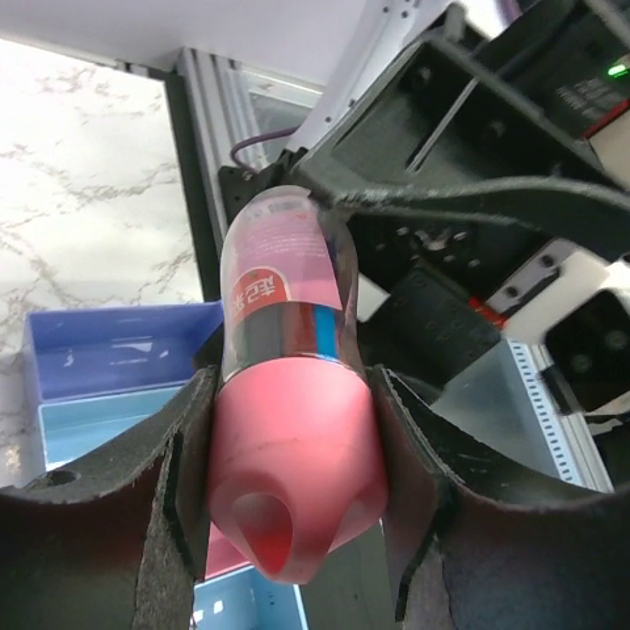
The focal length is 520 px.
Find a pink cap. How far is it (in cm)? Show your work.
Position in the image: (298, 479)
Edges: (297, 357), (297, 582)
Span in the image = 582 - 357 = 225 px
Real span ≈ 4.9 cm
Distance from the camera = focal length · real span / span in the image = 520 · 4.9 / 225 = 11.3 cm
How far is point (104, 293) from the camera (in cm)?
50.4
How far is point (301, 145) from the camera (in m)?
0.516
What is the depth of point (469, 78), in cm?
16.1
